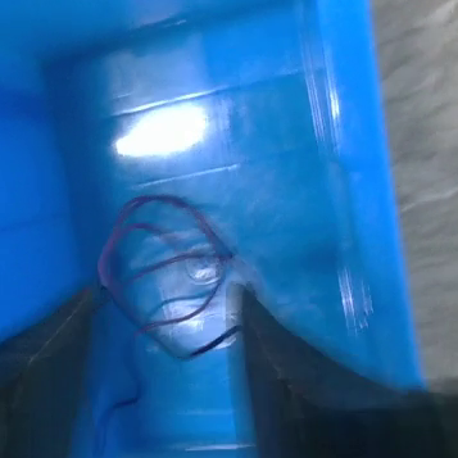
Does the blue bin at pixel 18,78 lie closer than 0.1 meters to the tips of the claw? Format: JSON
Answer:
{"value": false}
